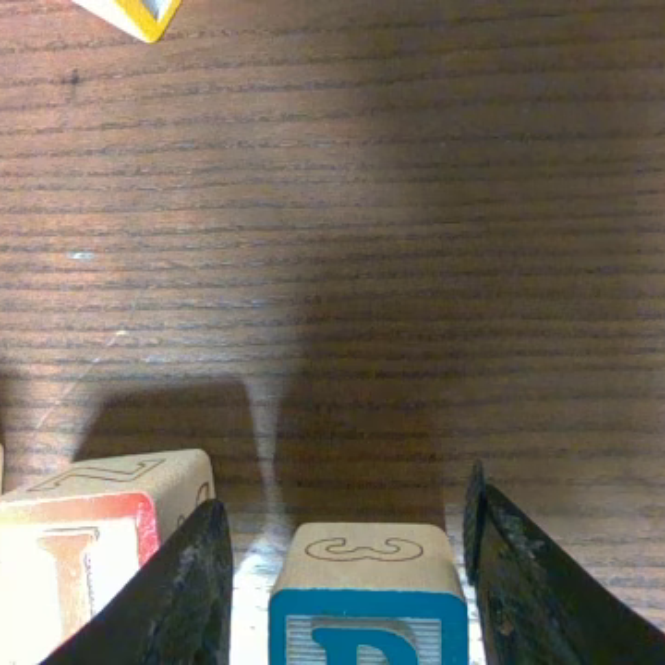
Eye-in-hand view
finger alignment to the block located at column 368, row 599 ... 0.5 centimeters to the right; 0.0 centimeters down.
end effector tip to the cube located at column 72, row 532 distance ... 4.0 centimeters.
